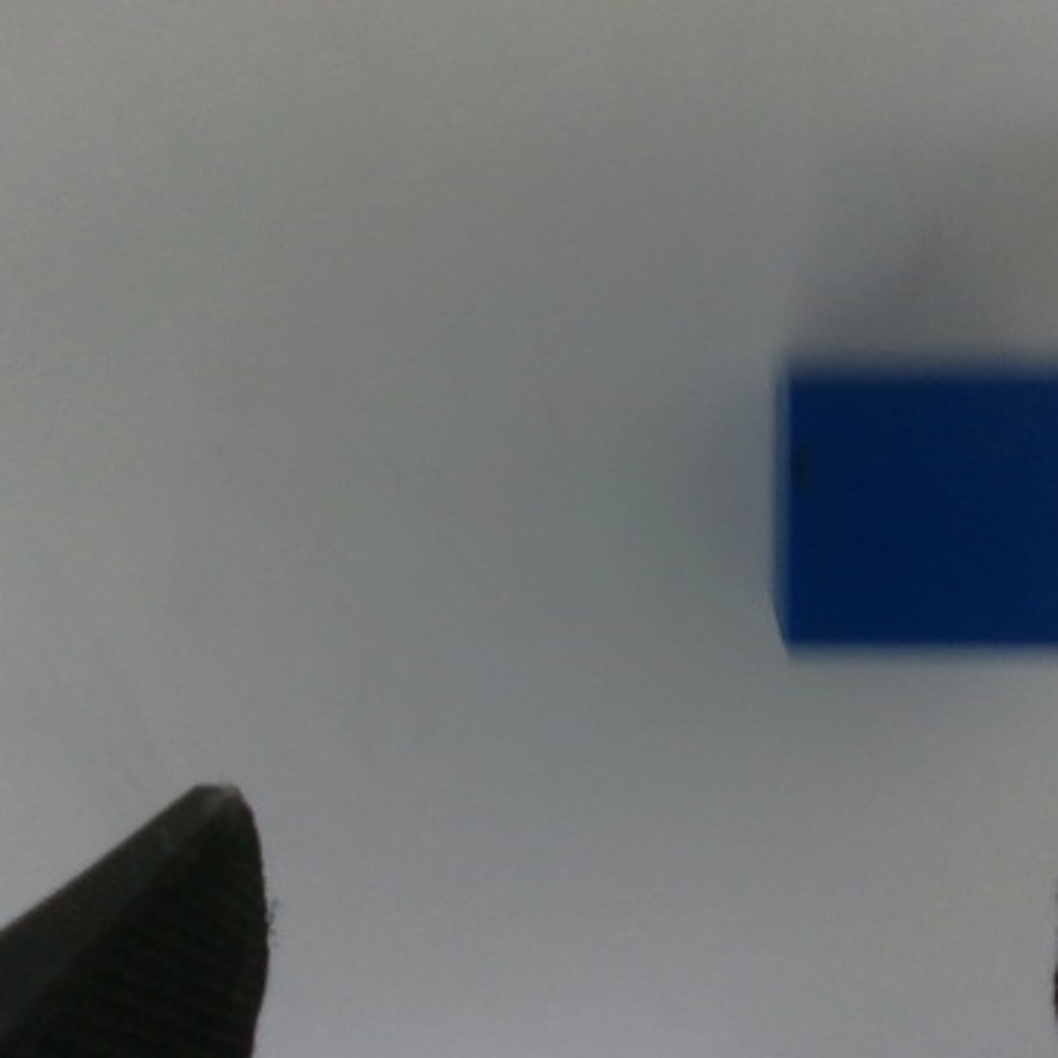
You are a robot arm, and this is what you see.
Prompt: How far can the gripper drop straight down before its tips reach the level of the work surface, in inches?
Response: I'd estimate 6.1 inches.

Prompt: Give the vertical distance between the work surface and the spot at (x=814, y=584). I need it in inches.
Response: Its height is 2.1 inches.

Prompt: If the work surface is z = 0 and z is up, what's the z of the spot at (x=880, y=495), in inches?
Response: Its height is 2.1 inches.

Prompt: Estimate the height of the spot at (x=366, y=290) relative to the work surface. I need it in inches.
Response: It's 0.0 inches up.

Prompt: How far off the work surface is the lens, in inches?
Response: The camera is at 10.5 inches.

